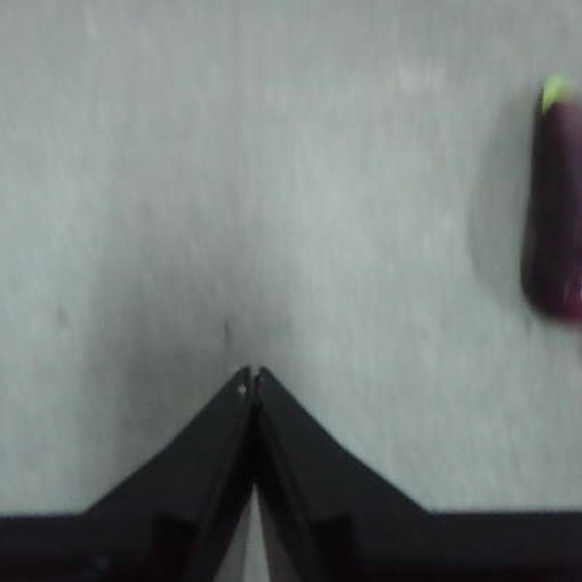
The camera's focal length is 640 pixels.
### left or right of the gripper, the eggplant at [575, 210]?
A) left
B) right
B)

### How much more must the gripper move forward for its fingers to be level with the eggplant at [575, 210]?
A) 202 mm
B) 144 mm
A)

